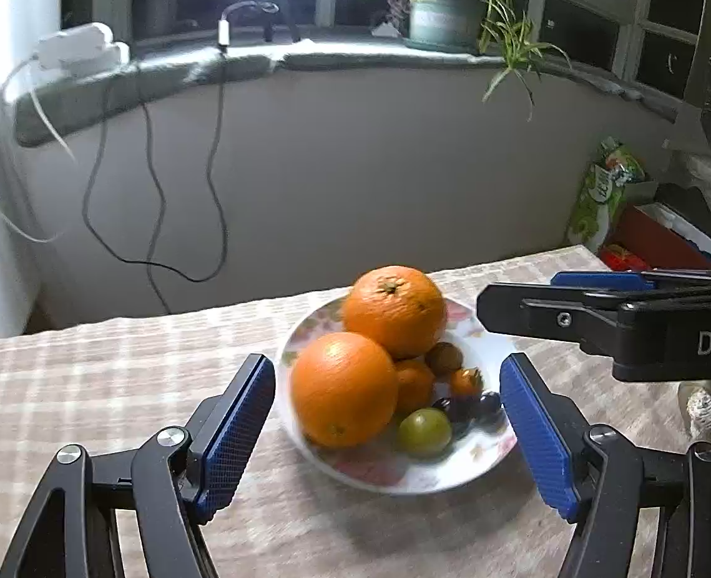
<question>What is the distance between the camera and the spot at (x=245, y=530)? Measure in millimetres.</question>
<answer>Roughly 193 millimetres.</answer>
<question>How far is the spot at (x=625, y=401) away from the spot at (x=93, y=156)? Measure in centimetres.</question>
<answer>About 68.0 centimetres, straight-line.</answer>
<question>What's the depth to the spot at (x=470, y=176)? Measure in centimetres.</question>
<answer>66.8 centimetres from the camera.</answer>
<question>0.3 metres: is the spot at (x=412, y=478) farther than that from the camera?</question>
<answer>nope</answer>
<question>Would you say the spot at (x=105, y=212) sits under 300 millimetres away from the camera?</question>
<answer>nope</answer>
